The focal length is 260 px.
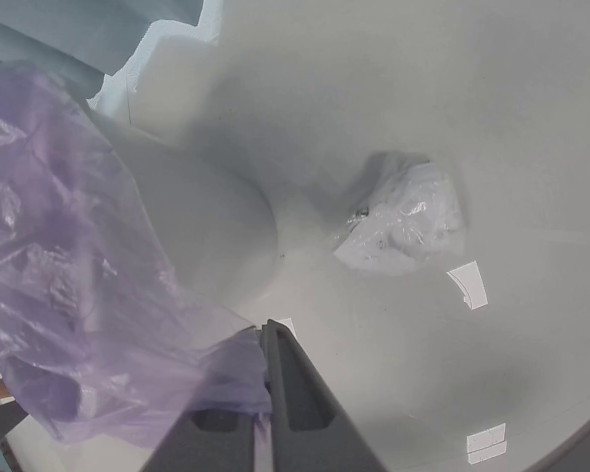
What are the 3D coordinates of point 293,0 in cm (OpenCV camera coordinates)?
(0.7, -33.8, 28.4)

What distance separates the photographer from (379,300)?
27.9cm

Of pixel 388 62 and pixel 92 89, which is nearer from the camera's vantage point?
pixel 388 62

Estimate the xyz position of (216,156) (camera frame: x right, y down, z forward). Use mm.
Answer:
(-107, -107, 331)

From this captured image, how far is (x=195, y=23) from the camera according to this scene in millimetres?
297

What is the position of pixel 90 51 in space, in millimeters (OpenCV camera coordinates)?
(-347, -307, 288)

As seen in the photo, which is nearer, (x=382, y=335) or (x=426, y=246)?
(x=426, y=246)

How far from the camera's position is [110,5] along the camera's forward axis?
25.3 cm

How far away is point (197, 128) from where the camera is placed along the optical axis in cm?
33.9

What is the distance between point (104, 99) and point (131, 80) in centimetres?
9.3

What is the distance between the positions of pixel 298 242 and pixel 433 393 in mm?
241

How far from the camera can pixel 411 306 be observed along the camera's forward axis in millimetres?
269

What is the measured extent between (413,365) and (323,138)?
27.8 centimetres

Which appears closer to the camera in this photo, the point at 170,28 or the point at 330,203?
the point at 330,203

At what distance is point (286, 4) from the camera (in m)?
0.29

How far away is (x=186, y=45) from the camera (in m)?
0.34

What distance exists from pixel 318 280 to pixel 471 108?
0.26m

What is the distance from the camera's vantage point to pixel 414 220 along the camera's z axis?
0.21 meters

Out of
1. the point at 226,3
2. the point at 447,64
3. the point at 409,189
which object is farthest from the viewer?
the point at 226,3

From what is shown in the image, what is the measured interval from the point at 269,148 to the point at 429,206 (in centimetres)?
19.7

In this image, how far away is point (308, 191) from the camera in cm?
29.5

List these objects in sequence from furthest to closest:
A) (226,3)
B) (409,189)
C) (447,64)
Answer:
(226,3)
(447,64)
(409,189)

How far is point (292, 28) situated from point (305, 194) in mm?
236
